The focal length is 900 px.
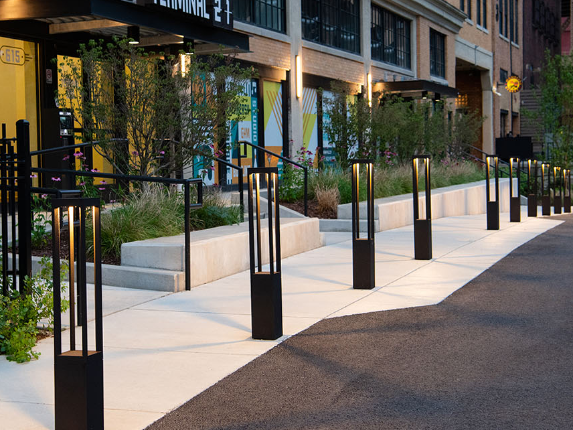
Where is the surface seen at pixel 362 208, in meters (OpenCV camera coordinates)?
(1.43, -0.12, 17.11)

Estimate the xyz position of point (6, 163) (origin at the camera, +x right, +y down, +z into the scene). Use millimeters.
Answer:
(-2277, -416, 7264)

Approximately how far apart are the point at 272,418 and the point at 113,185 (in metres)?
8.29

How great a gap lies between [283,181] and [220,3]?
3.70m

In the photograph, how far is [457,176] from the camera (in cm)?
2495

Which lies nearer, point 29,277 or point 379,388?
point 379,388

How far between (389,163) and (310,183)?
4.98m

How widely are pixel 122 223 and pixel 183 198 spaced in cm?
157

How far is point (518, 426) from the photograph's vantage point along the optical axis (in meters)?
5.02

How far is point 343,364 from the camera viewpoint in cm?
650

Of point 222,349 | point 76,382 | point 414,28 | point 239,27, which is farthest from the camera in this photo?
point 414,28

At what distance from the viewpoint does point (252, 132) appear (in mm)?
23137

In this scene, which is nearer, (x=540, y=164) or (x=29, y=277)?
(x=29, y=277)

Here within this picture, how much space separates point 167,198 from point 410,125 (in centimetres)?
1264

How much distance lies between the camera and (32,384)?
592 centimetres

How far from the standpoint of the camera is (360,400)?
18.3ft

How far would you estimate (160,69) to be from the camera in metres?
13.9

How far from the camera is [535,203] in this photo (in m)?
21.9

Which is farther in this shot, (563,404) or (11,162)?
(11,162)

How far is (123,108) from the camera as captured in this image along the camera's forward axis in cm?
1310

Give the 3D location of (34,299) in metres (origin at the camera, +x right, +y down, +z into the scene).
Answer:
(-2.07, 0.69, 7.34)

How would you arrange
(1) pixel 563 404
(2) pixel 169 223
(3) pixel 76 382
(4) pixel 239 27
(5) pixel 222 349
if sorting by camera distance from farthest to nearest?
(4) pixel 239 27
(2) pixel 169 223
(5) pixel 222 349
(1) pixel 563 404
(3) pixel 76 382

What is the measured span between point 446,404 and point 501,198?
2026cm
